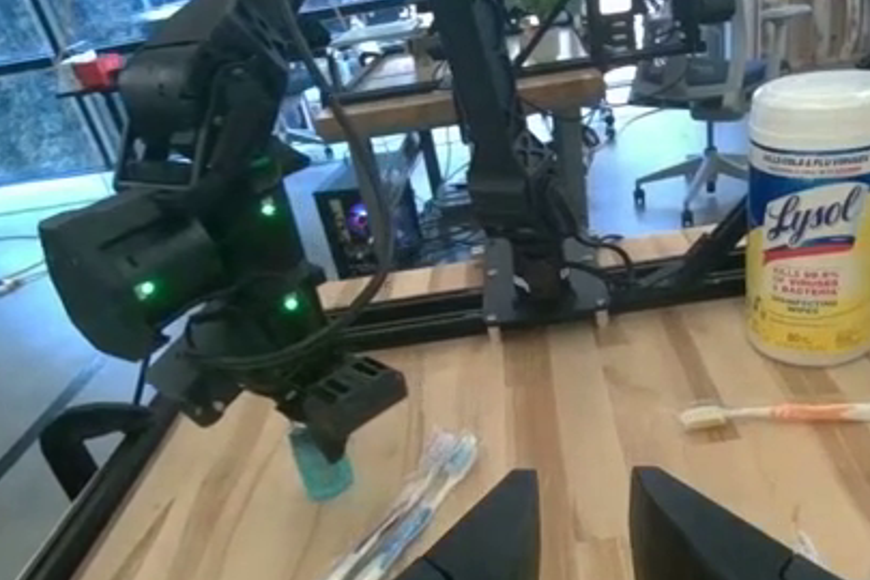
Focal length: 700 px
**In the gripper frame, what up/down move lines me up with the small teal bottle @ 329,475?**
Down: 19.6 centimeters.

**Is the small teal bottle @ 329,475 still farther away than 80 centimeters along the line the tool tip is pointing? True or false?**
False.

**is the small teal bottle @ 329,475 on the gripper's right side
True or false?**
False.

